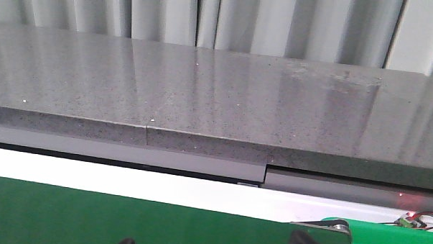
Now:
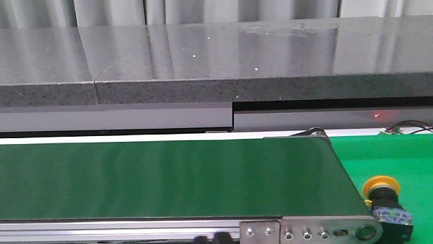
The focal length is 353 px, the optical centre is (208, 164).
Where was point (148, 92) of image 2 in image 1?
[192, 143]
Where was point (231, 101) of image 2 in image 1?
[266, 163]
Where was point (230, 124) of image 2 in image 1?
[261, 180]
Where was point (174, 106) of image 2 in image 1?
[213, 157]
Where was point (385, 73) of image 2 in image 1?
[415, 165]
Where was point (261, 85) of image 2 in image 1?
[296, 155]
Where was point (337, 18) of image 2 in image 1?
[383, 69]
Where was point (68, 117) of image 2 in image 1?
[117, 150]
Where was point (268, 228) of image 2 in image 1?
out of view
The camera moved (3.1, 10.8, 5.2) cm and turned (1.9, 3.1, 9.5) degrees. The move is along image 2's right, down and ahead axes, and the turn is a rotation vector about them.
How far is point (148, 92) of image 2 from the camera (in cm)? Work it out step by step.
Same point in image 1: (192, 143)
Lens distortion: small
Without the rotation = (192, 143) rotated by (-1.9, -3.1, -9.5) degrees = (171, 159)
Parallax in y = 159 − 92 = 67 px
Pixels from centre = 159 − 164 = -5 px
Depth = (focal length × move down − pixels from centre × move ahead) / parallax = (353 × 10.8 − (-5) × 5.2) / 67 = (3812.4 − (-26)) / 67 = 3838.4 / 67 = 57.3 cm
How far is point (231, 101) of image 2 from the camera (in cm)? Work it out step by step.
Same point in image 1: (266, 163)
Lens distortion: small
Without the rotation = (266, 163) rotated by (-1.9, -3.1, -9.5) degrees = (247, 167)
Parallax in y = 167 − 101 = 66 px
Pixels from centre = 167 − 164 = 3 px
Depth = (focal length × move down − pixels from centre × move ahead) / parallax = (353 × 10.8 − 3 × 5.2) / 66 = (3812.4 − 15.6) / 66 = 3796.8 / 66 = 57.5 cm
